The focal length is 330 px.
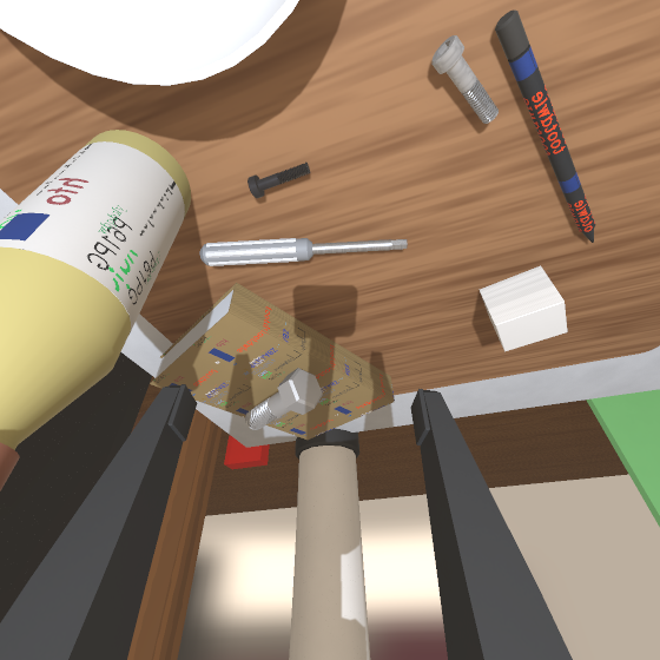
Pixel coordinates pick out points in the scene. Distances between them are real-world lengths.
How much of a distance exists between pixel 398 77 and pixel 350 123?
0.028m

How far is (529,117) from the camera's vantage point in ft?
0.544

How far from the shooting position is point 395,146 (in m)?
0.175

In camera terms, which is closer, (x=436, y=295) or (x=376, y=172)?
(x=376, y=172)

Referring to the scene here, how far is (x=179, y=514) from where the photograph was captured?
45.46 inches

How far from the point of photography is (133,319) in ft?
0.441

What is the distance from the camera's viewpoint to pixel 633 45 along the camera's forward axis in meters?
0.145

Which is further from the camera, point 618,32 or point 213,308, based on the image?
point 213,308

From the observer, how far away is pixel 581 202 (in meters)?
0.192

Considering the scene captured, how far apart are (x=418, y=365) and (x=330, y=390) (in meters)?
0.094

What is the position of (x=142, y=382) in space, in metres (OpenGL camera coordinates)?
(-0.862, -0.241, -1.530)

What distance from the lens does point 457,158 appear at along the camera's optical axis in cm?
18.0

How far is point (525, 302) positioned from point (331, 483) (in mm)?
299

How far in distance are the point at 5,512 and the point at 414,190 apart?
1.844m

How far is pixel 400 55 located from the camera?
5.76 inches

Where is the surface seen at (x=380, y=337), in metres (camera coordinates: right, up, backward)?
(0.045, -0.007, -0.297)

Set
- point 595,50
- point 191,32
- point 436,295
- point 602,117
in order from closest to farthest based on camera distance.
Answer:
point 191,32
point 595,50
point 602,117
point 436,295

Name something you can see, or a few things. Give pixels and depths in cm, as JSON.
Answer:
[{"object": "bolt", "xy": [276, 179], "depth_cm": 17.8}, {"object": "pen", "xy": [543, 117], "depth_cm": 15.8}, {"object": "screwdriver", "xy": [285, 250], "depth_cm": 20.7}, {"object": "book", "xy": [266, 357], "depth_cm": 26.6}, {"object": "block", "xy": [525, 309], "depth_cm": 22.6}, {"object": "bottle", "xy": [80, 275], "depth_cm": 11.0}]
